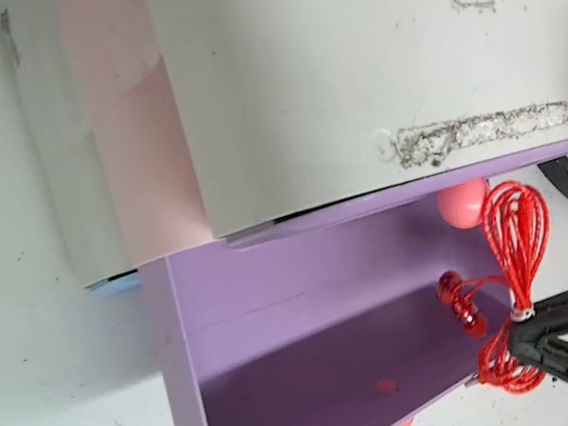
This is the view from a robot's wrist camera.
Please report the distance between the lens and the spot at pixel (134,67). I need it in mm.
237 mm
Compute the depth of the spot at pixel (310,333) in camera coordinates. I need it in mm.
330 mm
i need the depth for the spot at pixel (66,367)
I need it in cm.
35.5 cm
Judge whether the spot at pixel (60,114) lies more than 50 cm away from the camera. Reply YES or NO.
NO
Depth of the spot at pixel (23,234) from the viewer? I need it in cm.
35.9 cm
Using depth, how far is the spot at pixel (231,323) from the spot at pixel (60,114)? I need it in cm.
11.3 cm
